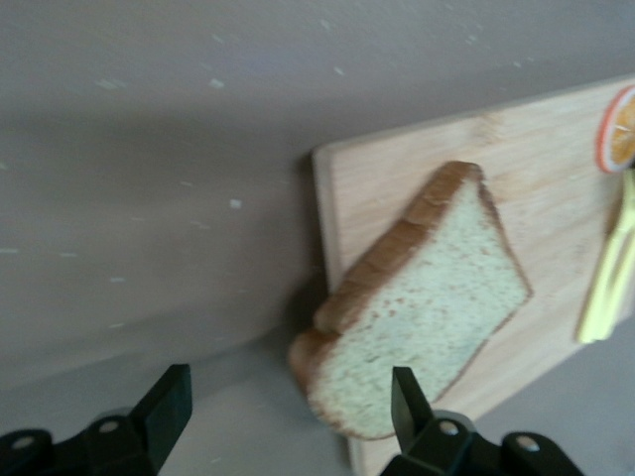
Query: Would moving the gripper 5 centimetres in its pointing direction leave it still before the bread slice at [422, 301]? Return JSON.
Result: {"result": false}
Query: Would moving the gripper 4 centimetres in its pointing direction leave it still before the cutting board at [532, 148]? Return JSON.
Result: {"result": true}
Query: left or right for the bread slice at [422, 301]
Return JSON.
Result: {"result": "right"}
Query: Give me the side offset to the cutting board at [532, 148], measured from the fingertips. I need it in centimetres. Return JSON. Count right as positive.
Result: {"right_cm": 13.9}
